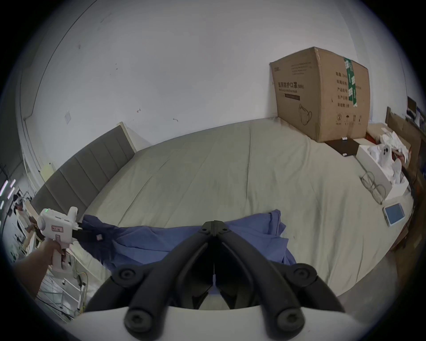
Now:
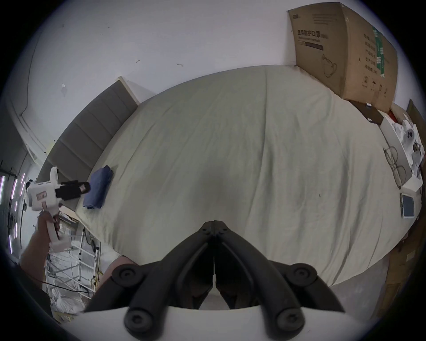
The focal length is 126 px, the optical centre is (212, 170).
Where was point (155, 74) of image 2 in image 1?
[153, 125]
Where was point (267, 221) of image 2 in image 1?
hidden
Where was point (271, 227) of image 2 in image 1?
hidden
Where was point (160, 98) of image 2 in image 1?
[156, 150]
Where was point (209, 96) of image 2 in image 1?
[200, 154]
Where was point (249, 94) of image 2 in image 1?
[235, 153]
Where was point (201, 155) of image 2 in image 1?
[193, 212]
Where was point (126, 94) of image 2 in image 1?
[125, 141]
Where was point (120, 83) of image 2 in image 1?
[120, 128]
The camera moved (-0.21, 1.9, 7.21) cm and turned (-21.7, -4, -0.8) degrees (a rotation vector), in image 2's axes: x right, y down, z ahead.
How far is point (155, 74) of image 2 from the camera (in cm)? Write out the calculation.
Same point in image 1: (153, 125)
Lens distortion: too large to triangulate
Depth ≈ 81.5 cm
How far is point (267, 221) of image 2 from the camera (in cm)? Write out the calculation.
Same point in image 1: hidden, so can't triangulate
Depth ≈ 19.8 cm
